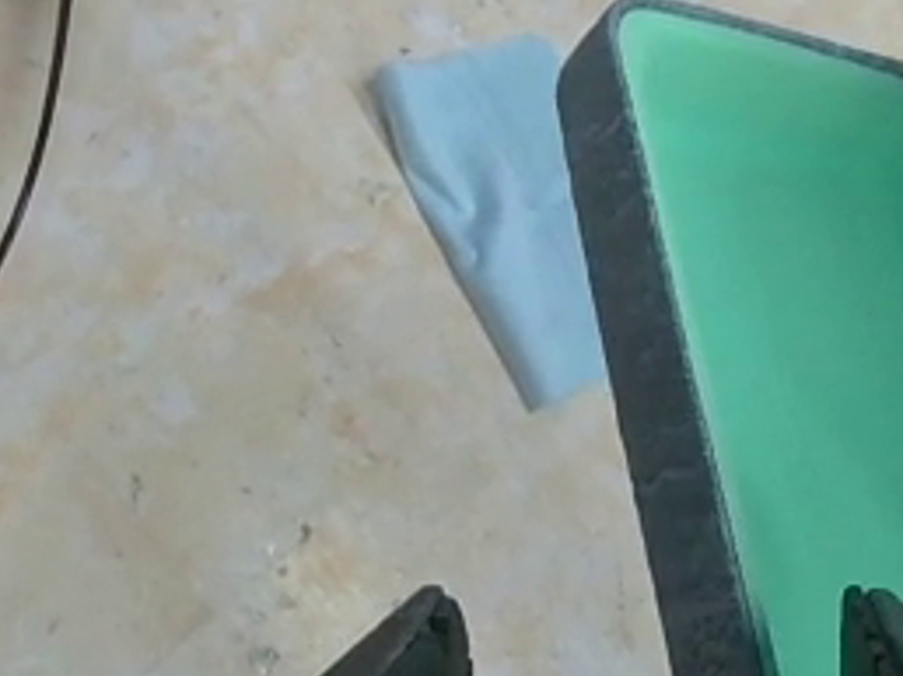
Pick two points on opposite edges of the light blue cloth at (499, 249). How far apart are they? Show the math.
Actual size ~ 14.1 cm
Edges: (463, 53), (529, 407)
Size in pixels = sqrt((529 - 463)**2 + (407 - 53)**2) = 360 px
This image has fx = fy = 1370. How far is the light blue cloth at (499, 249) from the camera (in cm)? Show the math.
Distance from the camera = focal length * actual size / size in pixels = 1370 * 14.1 / 360 = 53.7 cm
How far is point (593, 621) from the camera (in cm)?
48.5
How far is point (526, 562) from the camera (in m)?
0.479
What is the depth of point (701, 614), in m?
0.151
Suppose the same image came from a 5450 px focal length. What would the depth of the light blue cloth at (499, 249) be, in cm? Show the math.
Distance from the camera = focal length * actual size / size in pixels = 5450 * 14.1 / 360 = 213.5 cm
